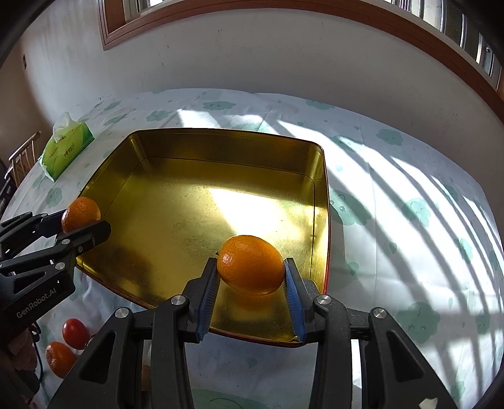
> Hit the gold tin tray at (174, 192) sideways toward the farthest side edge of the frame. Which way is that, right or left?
right
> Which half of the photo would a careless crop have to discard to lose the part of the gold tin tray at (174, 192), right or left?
left
